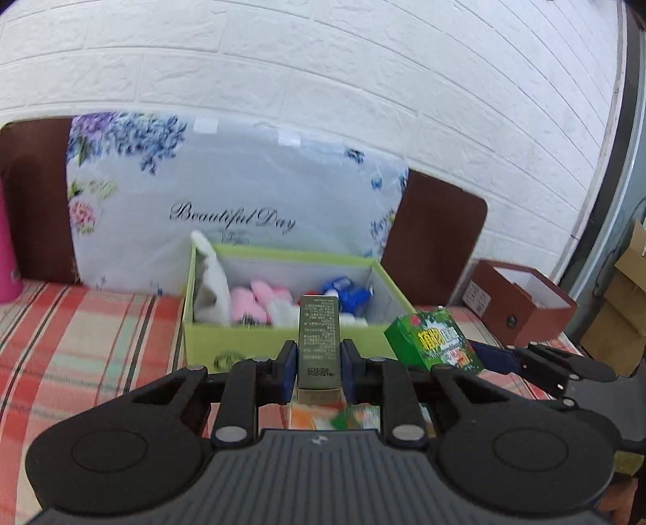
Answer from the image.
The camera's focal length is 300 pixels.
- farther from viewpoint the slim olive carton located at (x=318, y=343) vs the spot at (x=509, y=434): slim olive carton located at (x=318, y=343)
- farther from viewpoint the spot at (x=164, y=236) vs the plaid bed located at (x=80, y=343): spot at (x=164, y=236)
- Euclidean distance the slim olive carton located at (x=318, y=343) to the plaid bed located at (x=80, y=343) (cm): 33.0
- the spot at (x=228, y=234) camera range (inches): 15.7
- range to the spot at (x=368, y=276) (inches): 19.1
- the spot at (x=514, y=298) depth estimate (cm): 49.0
